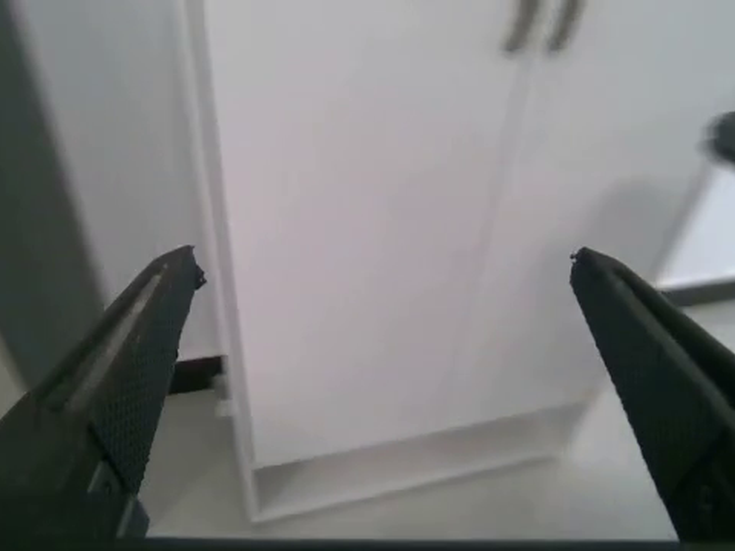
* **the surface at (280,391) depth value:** 0.585 meters
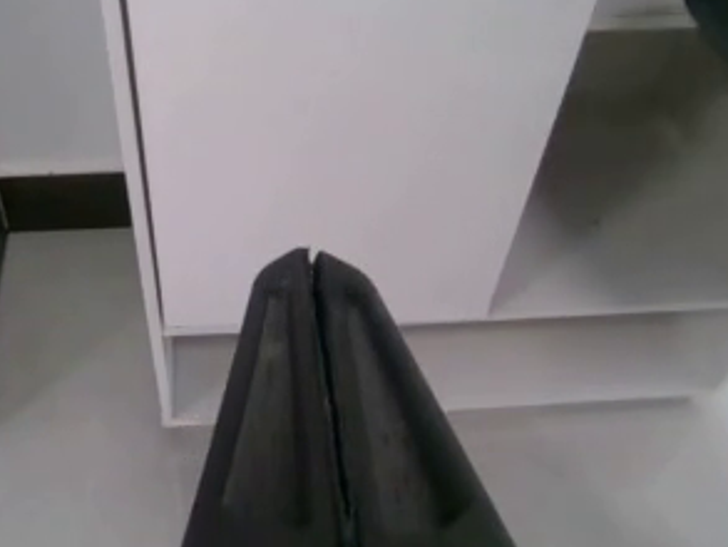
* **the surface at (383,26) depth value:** 0.465 meters
